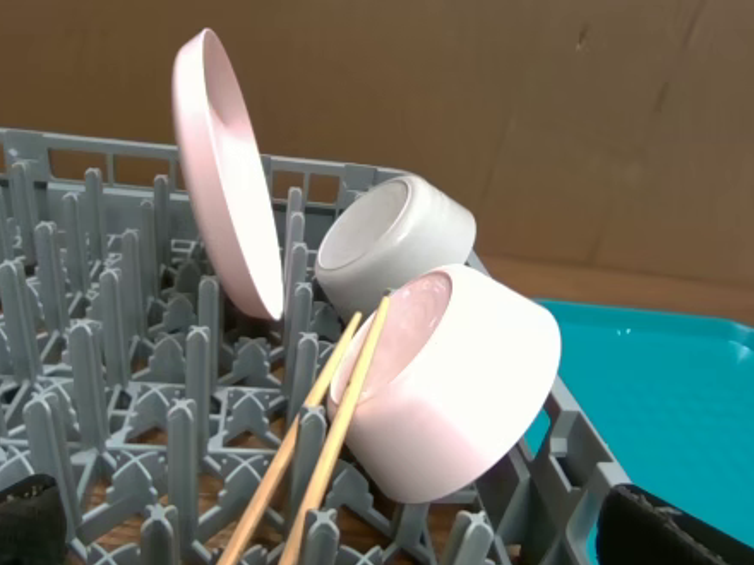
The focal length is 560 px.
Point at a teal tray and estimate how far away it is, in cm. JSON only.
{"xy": [734, 430], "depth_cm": 39.6}
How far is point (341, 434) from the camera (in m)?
0.227
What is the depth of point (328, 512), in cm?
17.8
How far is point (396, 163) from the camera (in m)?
0.577
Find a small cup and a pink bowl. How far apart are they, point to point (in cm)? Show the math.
Small cup: at (403, 233), depth ≈ 33.7 cm
Pink bowl: at (197, 110), depth ≈ 27.8 cm
Difference across the image ≈ 12.3 cm
Depth difference = 33.7 - 27.8 = 5.9 cm
Straight-line distance = sqrt(difference across the image^2 + depth difference^2) = sqrt(12.3^2 + 5.9^2) = 13.6 cm
